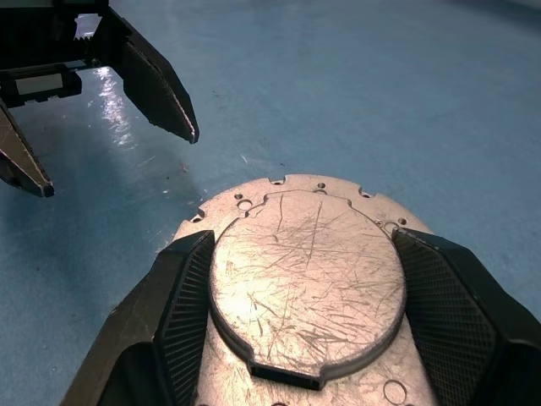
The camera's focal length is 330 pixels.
- the surface at (224,123) camera depth: 9.3 inches
- the surface at (283,54) camera distance: 12.6 inches
- the surface at (387,20) distance to camera: 15.5 inches
- distance from camera to the surface at (162,164): 8.0 inches
